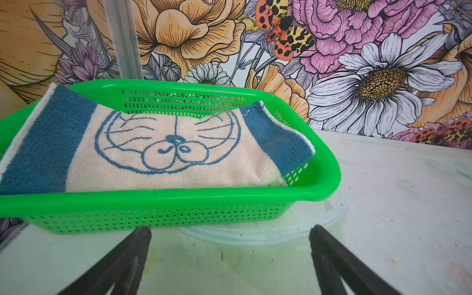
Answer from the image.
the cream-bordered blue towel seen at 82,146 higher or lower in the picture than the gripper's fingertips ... higher
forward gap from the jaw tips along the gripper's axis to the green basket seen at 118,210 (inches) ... 1.2
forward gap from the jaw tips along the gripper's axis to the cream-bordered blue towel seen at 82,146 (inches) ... 5.5
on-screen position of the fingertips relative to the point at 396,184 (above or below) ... below
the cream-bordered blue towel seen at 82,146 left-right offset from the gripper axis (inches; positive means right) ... -7.8
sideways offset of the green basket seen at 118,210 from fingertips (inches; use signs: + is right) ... -3.2
